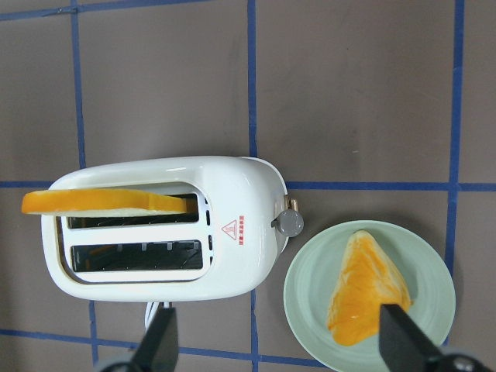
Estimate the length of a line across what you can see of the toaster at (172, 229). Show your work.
Real size ~ 24.6 cm
Edges: (43, 239), (302, 219)
Size in pixels = sqrt((302 - 43)**2 + (239 - 219)**2) = 260 px
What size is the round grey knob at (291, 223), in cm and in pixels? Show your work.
Real size ~ 2.4 cm
Edges: (279, 214), (300, 231)
Size in pixels = sqrt((300 - 279)**2 + (231 - 214)**2) = 27 px
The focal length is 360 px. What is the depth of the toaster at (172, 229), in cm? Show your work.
Depth = focal length * real size / size in pixels = 360 * 24.6 / 260 = 34.1 cm
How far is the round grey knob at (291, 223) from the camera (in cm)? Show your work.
Depth = focal length * real size / size in pixels = 360 * 2.4 / 27 = 32.0 cm
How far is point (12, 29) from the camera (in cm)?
50.6
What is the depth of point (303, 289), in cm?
46.6
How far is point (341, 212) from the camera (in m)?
0.452
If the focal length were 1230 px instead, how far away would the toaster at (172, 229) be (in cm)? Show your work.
Depth = focal length * real size / size in pixels = 1230 * 24.6 / 260 = 116.4 cm
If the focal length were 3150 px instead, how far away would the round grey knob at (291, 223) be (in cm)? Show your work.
Depth = focal length * real size / size in pixels = 3150 * 2.4 / 27 = 280.0 cm
